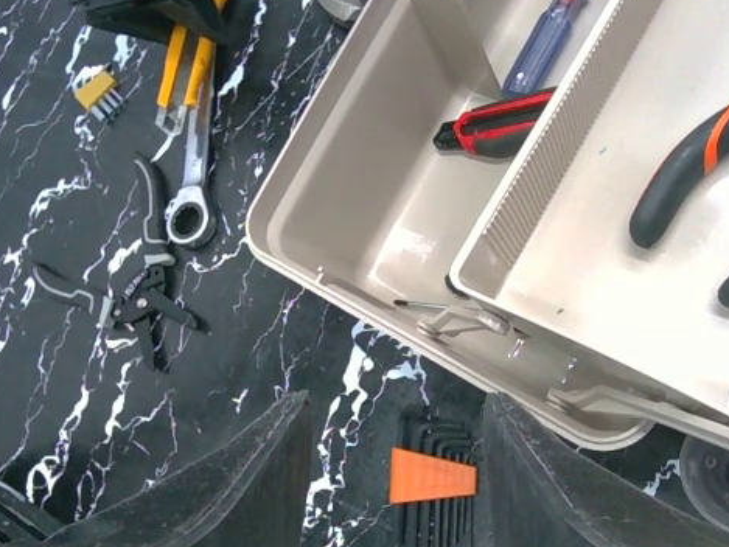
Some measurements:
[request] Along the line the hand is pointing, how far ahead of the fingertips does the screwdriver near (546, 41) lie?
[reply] Around 30.6 centimeters to go.
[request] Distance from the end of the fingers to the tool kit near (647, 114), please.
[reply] Something like 18.0 centimeters.
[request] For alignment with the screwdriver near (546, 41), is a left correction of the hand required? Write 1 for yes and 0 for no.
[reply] 0
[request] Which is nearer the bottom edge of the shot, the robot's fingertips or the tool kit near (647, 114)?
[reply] The robot's fingertips are nearer the bottom of the shot than the tool kit near (647, 114).
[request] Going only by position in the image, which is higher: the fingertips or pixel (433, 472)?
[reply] The fingertips are higher in the image.
